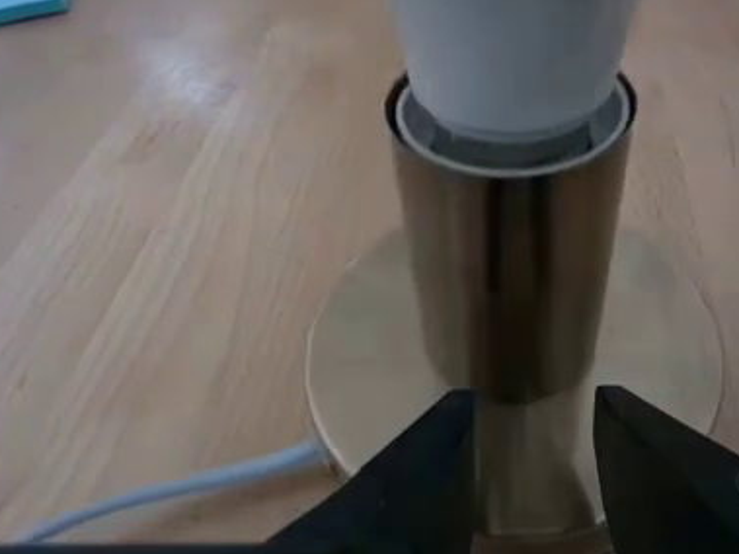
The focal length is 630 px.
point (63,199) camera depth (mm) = 235
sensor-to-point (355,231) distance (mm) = 201
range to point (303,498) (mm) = 144
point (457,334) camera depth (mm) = 114
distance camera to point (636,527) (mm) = 79
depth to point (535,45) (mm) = 74
